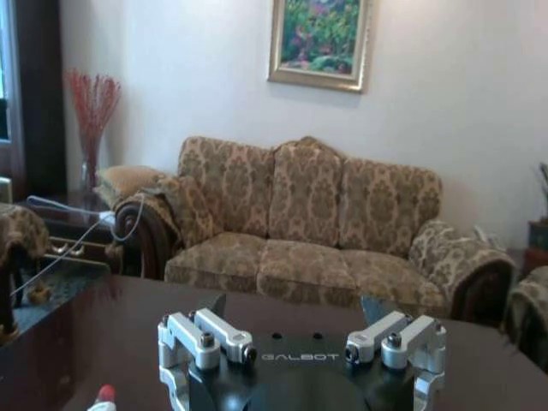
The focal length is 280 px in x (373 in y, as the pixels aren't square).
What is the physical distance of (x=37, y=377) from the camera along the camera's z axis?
0.708m

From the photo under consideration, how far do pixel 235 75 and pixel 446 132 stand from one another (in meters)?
1.850

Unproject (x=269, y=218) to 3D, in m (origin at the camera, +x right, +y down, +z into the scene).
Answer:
(-0.057, 0.056, 2.193)

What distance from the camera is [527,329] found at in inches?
57.44

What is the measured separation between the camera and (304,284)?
5.152 ft

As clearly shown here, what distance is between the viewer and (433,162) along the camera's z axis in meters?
2.403

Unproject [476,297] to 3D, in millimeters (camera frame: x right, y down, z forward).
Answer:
(1143, 379, 1575)

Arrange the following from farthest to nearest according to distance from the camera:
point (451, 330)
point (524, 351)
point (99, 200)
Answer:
point (99, 200)
point (524, 351)
point (451, 330)

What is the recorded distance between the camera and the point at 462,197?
7.933 feet

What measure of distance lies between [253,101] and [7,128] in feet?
6.481

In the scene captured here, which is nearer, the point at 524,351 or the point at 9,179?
the point at 524,351

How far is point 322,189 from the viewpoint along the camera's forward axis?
219.1 cm

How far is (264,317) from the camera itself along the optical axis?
108.5 cm

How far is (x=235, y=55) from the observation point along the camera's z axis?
2.399 meters

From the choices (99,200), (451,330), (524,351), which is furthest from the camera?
(99,200)

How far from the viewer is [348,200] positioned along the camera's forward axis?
2.167 m

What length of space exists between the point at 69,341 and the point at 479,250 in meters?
1.935

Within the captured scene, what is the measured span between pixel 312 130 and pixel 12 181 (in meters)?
2.454

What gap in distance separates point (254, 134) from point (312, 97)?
0.555m

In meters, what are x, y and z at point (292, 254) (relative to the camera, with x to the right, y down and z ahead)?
(0.105, 0.225, 1.840)

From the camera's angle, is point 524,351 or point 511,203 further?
point 511,203

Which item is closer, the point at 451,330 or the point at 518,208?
the point at 451,330

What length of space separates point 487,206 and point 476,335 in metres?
1.683
